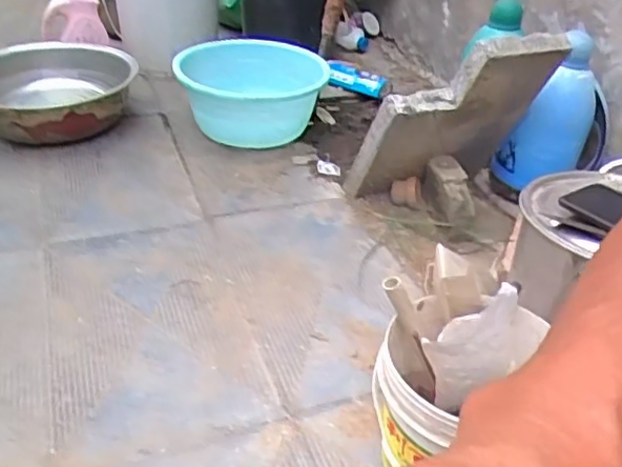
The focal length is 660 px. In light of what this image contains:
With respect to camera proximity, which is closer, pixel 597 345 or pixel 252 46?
pixel 597 345

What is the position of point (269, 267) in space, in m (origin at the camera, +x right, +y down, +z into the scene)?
(-0.070, 0.058, 1.113)

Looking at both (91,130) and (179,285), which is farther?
(91,130)

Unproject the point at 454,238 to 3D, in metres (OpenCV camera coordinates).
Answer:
(0.264, 0.009, 1.210)

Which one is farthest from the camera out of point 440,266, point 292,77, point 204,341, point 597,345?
point 292,77

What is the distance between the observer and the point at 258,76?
146.5cm

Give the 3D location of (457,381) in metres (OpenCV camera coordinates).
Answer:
(0.157, 0.158, 0.704)

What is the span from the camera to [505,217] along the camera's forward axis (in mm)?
1345

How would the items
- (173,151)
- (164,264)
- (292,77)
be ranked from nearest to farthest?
(164,264)
(173,151)
(292,77)

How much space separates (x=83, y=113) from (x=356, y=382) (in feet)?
2.493

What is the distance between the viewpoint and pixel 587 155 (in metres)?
1.349

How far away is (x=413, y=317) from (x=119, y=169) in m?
0.739

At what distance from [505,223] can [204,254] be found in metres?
0.614

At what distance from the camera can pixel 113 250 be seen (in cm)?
108.7

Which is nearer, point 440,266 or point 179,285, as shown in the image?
point 440,266

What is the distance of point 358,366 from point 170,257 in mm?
373

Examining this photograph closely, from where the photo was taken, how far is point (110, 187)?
4.014ft

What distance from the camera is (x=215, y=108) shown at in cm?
127.8

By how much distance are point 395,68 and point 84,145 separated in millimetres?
987

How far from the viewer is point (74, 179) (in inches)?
47.55

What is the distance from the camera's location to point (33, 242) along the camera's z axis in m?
1.071

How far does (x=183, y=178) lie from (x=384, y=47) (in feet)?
3.155

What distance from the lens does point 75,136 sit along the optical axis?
126.7 centimetres
